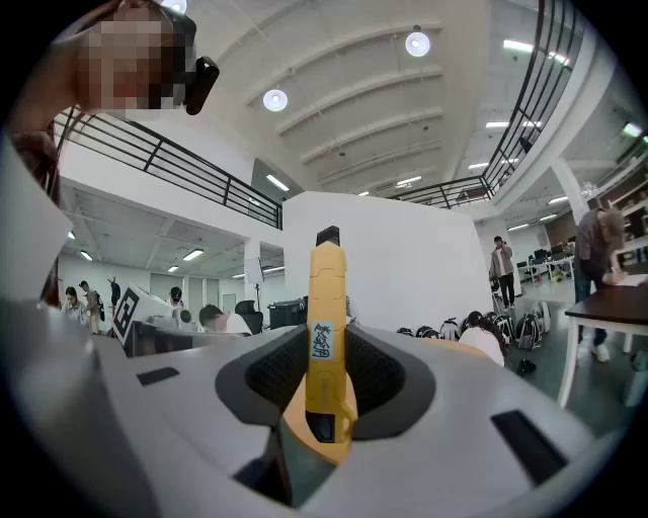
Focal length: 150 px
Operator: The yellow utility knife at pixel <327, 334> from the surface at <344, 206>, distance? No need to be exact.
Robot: about 3.2m
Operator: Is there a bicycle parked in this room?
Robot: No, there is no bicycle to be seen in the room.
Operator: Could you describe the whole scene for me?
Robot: A yellow tool stands out in the middle, between dark gripper-like pieces, above a pale grey surface. Behind it is a big white room with a high ceiling, round lamps and upper levels edged with dark railings. Several people are sitting or standing around, and backpacks are gathered on the floor near a white wall.
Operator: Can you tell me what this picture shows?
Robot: It is a fisheye view of a long yellow tool with a label on it, held up close to the camera in a large indoor workspace with people in the background.
